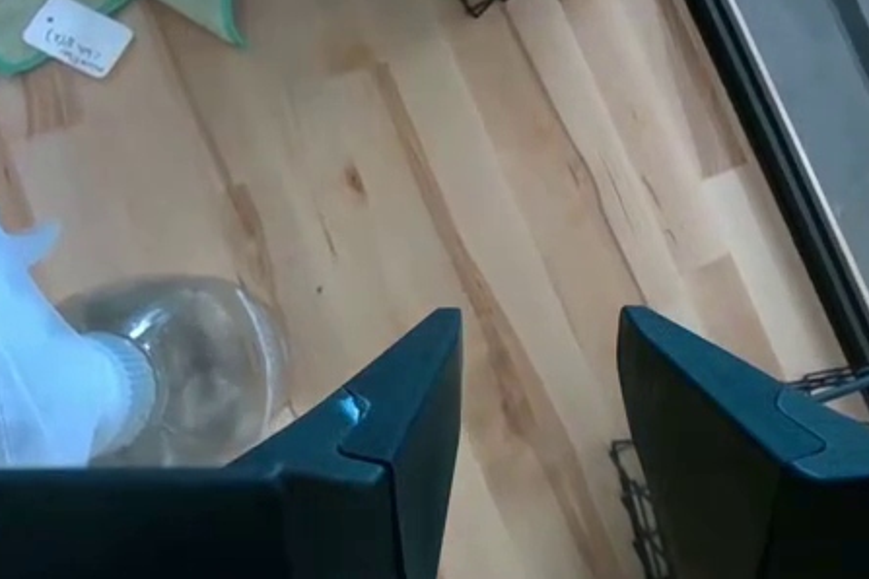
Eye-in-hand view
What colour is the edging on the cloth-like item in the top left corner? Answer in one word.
Green

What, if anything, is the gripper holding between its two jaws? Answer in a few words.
Nothing

Check whether the bottle at column 35, row 354 lies right of the TCP.
No

How far ahead of the fingertips, in the direction they point, is the bottle at column 35, row 354?
15 mm

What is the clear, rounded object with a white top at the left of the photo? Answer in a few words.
A spray bottle

